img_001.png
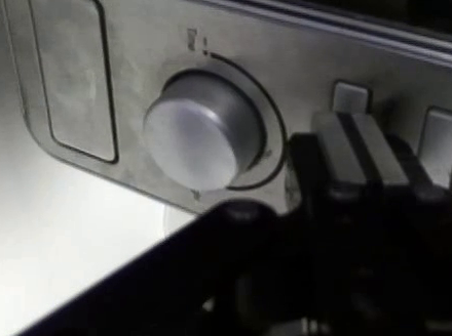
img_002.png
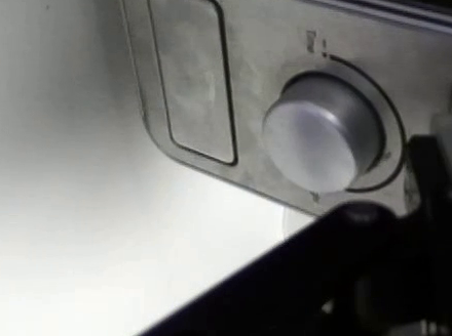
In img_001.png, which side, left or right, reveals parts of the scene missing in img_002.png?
right
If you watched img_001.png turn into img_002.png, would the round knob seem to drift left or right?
right
